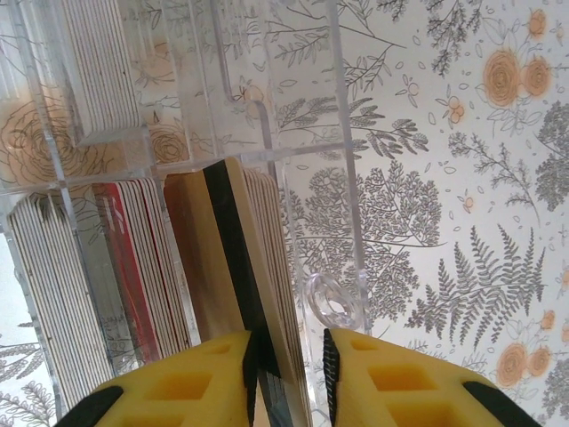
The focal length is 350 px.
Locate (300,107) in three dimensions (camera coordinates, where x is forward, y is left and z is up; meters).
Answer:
(0.188, -0.007, 0.057)

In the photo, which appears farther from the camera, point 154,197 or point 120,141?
point 120,141

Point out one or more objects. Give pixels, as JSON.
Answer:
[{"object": "clear box", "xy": [293, 151]}]

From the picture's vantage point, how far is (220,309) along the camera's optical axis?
0.324 ft

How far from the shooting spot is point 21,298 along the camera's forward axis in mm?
145

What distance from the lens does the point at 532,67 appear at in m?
0.264

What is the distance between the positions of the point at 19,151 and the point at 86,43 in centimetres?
5.3

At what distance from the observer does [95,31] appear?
0.144 metres

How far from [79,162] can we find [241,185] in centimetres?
10.7

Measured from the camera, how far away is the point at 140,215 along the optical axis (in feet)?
0.338

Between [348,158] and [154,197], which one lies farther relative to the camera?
[348,158]

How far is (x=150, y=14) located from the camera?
153 mm

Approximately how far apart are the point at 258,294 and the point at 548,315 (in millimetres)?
345

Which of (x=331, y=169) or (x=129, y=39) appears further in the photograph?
(x=331, y=169)

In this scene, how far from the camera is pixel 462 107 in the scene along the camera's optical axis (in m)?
0.238

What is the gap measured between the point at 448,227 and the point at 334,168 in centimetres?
10.5

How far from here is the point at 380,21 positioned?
0.202 m

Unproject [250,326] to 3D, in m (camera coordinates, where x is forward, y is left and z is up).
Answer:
(0.089, 0.010, -0.029)
